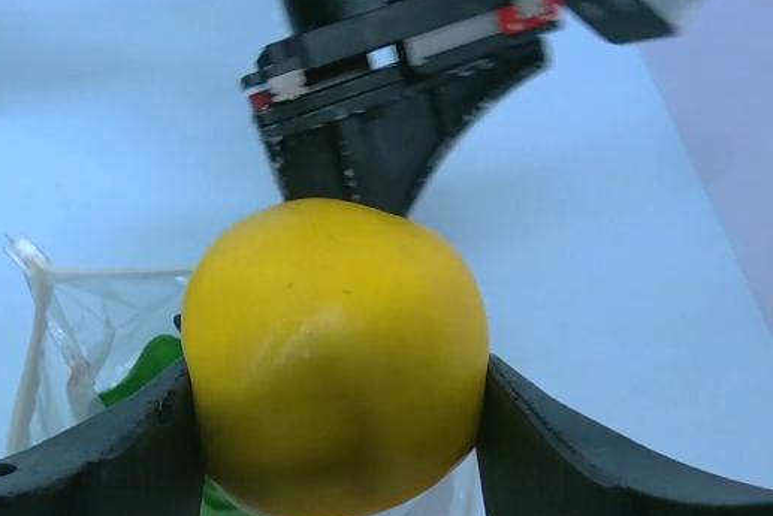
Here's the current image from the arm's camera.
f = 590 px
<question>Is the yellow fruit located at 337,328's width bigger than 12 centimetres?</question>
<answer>no</answer>
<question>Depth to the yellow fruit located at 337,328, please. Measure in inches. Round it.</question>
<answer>The distance between the lens and the yellow fruit located at 337,328 is 4 inches.</answer>
